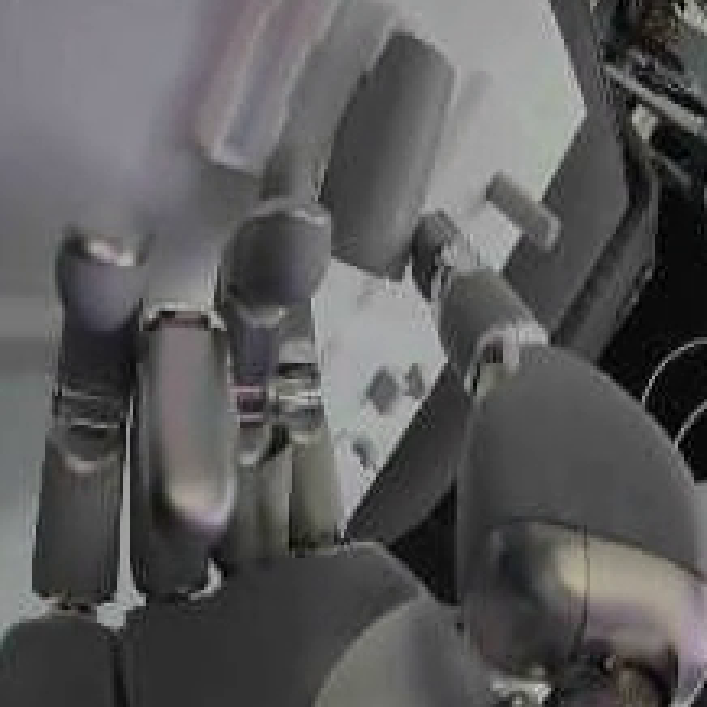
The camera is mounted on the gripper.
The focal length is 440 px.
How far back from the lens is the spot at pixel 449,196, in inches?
Approximately 8.2 in.
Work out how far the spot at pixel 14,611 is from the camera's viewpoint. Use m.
Approximately 0.169 m.
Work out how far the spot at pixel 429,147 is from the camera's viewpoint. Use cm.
Looks like 12.8 cm.
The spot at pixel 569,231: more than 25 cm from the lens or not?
yes
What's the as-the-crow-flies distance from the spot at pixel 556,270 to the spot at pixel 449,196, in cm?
Roughly 31.6 cm in a straight line.
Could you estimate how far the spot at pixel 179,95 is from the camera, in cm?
It's about 10.0 cm away.
